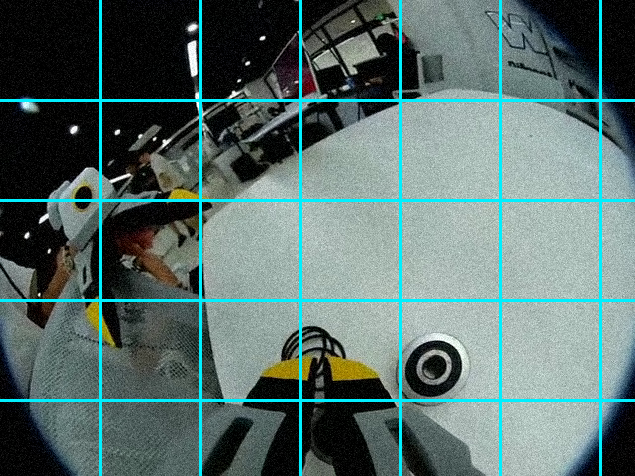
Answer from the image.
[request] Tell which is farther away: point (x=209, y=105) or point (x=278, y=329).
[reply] point (x=209, y=105)
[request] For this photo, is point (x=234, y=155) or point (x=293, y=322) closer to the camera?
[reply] point (x=293, y=322)
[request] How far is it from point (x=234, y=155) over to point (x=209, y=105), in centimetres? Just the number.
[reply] 209.0
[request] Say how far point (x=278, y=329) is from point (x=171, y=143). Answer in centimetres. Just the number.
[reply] 535.1
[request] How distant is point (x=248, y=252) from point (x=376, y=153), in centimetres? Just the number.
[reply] 26.7
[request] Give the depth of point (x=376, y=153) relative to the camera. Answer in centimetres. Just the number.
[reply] 32.8
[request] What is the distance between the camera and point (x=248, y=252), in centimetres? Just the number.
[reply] 27.5
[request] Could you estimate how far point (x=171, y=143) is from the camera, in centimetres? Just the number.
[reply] 343.5
